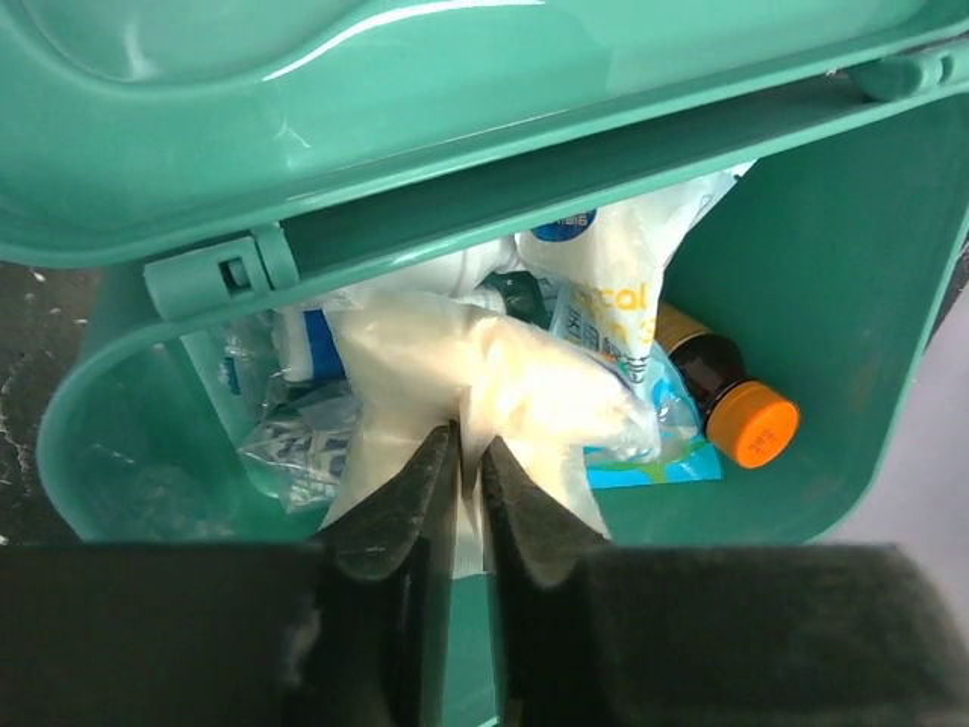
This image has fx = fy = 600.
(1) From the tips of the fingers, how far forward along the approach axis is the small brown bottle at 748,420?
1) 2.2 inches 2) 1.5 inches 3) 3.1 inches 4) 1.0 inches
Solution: 2) 1.5 inches
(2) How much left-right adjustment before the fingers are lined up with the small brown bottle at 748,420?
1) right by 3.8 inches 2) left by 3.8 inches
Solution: 1) right by 3.8 inches
